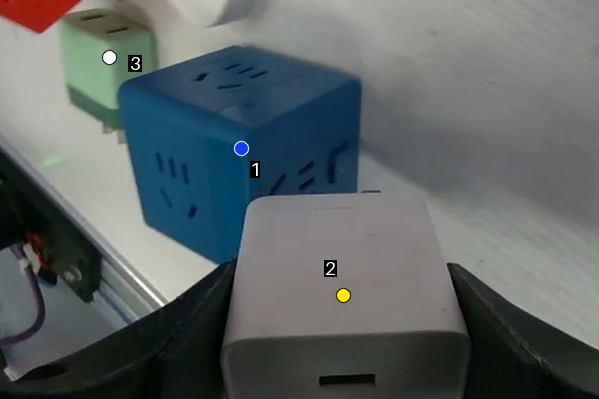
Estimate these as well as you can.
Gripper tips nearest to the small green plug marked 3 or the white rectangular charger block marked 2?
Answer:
white rectangular charger block
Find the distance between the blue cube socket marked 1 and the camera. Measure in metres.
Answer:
0.145
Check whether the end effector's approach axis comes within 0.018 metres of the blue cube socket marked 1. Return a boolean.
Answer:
False
